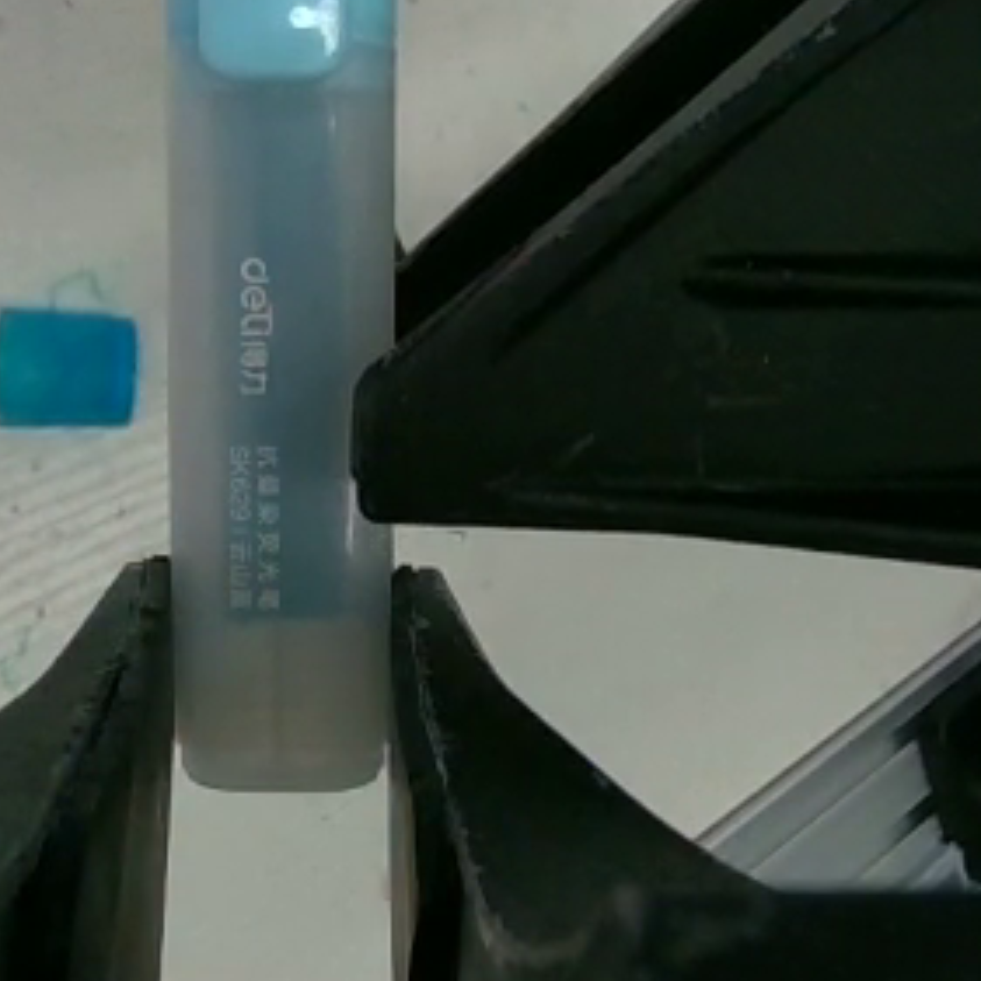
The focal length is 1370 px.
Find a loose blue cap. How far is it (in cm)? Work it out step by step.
Location: (61, 364)
Edge pixels: (64, 312), (64, 427)
Apparent size = 427 - 312 = 115 px
Real size ~ 2.6 cm
Depth = focal length * real size / apparent size = 1370 * 2.6 / 115 = 31.0 cm
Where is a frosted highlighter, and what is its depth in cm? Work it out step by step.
Location: (274, 560)
Edge pixels: (169, 212), (392, 212)
Apparent size = 392 - 169 = 223 px
Real size ~ 2.2 cm
Depth = focal length * real size / apparent size = 1370 * 2.2 / 223 = 13.5 cm
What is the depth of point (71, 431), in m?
0.321
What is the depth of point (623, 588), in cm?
40.6
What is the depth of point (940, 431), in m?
0.123
